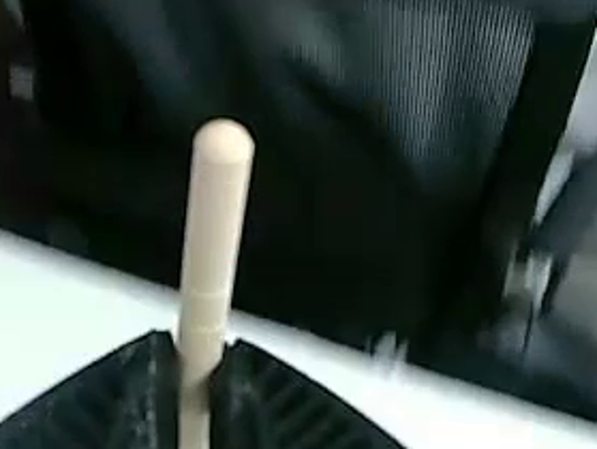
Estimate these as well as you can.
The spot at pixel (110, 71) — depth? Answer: 29.5 in
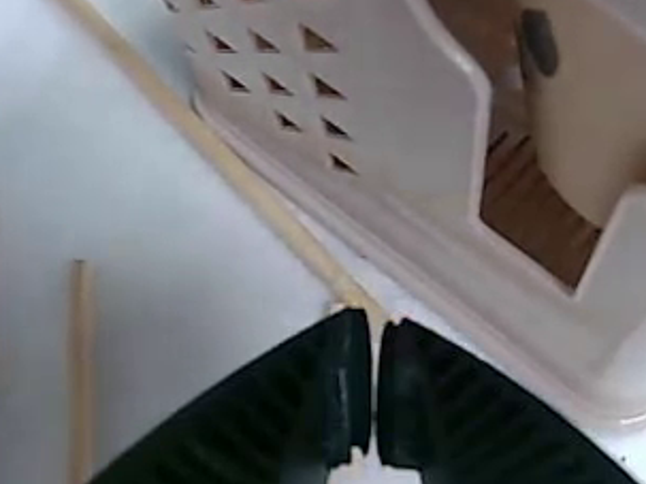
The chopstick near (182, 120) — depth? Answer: 9.6 in
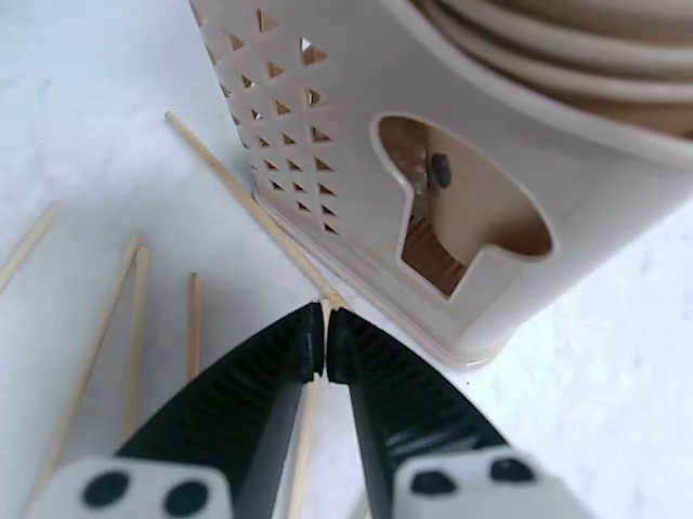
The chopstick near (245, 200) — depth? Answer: 9.5 in
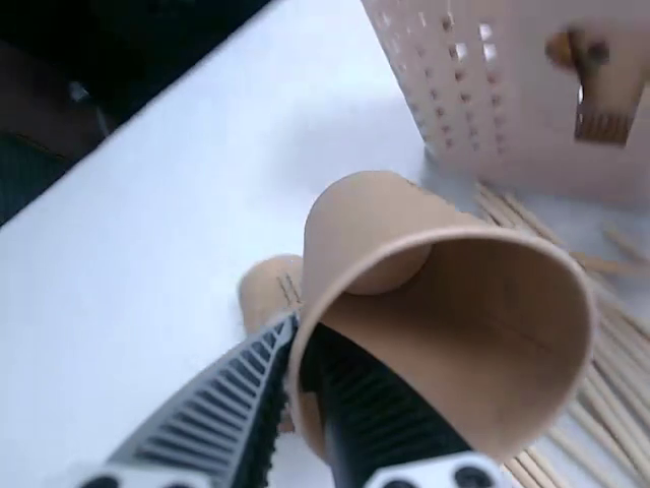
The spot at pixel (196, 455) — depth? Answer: 3.2 in
